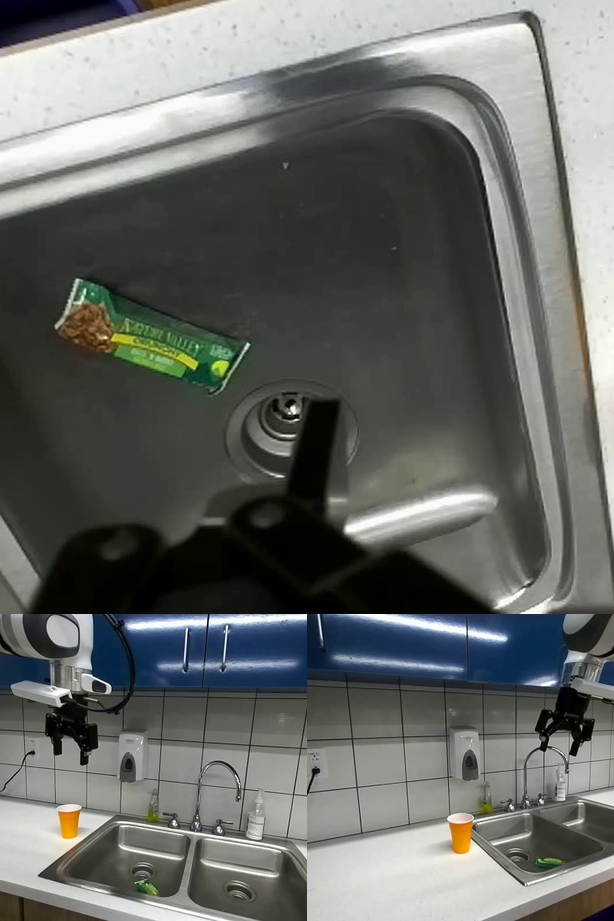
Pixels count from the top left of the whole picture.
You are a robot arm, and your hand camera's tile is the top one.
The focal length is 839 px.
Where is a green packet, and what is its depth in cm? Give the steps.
Position in the image: (160, 338)
Endpoints: (66, 305), (234, 372)
Size in the image = √((234 − 66)² + (372 − 305)²) = 181 px
Physical size ≈ 13.4 cm
Depth = focal length × physical size ÷ size in the image = 839 × 13.4 ÷ 181 = 62.1 cm
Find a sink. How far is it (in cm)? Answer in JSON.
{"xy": [549, 306], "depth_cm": 55.4}
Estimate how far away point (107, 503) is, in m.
0.715
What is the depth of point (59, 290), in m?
0.618
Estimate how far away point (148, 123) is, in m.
0.451
